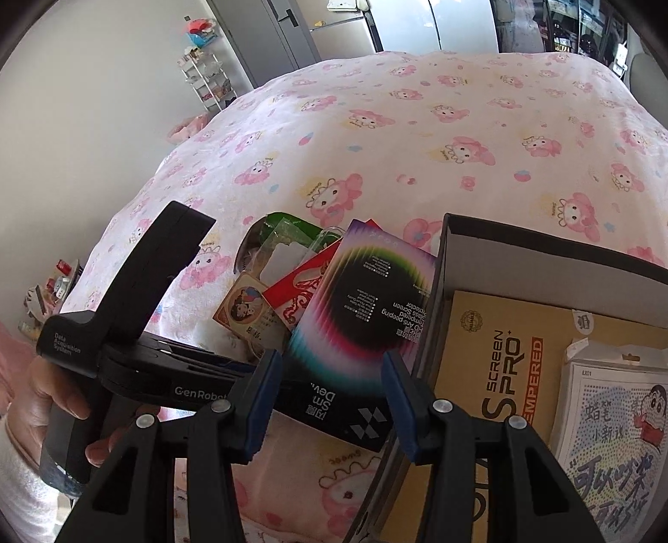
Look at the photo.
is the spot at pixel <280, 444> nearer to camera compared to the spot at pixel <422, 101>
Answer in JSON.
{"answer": true}
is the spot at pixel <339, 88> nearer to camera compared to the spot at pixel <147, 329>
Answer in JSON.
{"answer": false}
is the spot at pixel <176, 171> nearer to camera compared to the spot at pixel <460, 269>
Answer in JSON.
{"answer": false}
